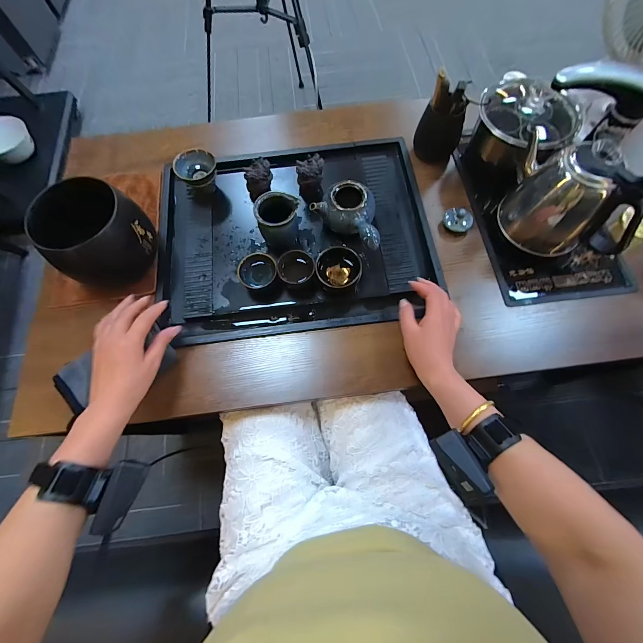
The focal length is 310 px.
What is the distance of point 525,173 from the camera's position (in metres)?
0.484

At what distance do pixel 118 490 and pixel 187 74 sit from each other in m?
2.096

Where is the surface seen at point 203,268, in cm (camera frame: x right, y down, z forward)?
(-21.0, -9.4, 54.5)

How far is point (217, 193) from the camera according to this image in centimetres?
60.1

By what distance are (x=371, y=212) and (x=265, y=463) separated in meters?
0.447

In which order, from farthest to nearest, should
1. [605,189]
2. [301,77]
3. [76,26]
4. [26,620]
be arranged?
[76,26], [301,77], [605,189], [26,620]

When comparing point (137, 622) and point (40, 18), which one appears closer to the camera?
point (137, 622)

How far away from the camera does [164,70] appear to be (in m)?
1.671

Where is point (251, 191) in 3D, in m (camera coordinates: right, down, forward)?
(-0.132, -0.247, 0.580)

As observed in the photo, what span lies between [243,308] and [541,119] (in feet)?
2.023

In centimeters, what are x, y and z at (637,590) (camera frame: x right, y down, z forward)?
(24.0, 20.4, 23.2)

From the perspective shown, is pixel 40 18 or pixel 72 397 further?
pixel 40 18

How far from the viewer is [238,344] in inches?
19.07

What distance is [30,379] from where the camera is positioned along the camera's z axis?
1.564 ft

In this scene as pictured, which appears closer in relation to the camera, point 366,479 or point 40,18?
point 366,479

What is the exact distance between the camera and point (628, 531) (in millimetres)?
264

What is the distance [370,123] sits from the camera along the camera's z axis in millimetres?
637

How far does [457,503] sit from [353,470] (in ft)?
0.548

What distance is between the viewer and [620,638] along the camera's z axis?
0.222m

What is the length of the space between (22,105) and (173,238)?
5.441 ft

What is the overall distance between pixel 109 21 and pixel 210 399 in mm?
2412

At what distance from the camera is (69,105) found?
141.1 cm

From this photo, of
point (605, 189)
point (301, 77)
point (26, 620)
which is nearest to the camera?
point (26, 620)
